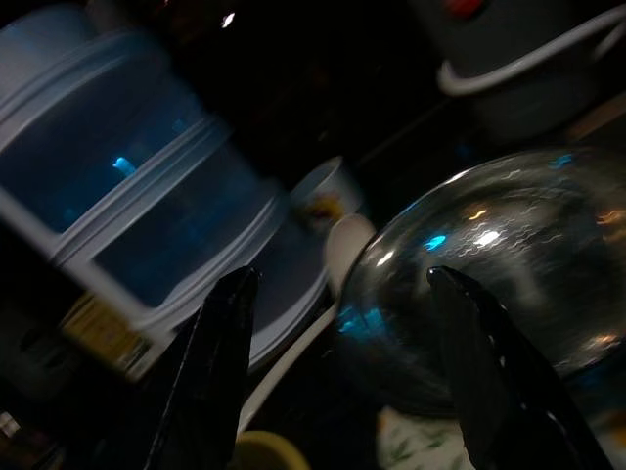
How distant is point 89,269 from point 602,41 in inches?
21.26

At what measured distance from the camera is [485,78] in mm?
385

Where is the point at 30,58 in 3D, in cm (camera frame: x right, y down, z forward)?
(-25.0, -15.3, 35.3)

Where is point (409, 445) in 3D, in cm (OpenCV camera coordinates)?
(5.7, 12.8, 23.7)

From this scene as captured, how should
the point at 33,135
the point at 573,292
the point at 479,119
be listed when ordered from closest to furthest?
the point at 573,292 → the point at 33,135 → the point at 479,119

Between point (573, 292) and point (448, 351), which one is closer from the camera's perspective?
point (448, 351)

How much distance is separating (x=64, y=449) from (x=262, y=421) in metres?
0.342

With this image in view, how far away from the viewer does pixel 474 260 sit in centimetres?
24.2

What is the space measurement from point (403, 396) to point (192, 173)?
0.949 feet

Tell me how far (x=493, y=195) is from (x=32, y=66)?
394 millimetres

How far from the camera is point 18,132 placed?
0.331m

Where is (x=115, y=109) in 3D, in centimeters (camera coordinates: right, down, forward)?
(-19.2, -11.8, 38.4)

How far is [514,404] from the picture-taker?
0.067 m

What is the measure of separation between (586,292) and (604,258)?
0.058ft

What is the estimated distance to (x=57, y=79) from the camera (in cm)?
33.9

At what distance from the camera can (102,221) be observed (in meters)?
0.359

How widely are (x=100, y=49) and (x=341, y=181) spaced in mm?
284

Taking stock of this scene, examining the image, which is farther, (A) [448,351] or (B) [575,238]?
(B) [575,238]

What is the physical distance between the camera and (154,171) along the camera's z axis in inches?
14.30

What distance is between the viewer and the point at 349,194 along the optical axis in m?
0.499

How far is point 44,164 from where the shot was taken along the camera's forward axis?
351 mm

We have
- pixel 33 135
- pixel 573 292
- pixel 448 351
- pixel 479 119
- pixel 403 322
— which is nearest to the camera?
pixel 448 351

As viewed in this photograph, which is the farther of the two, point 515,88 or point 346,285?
point 515,88
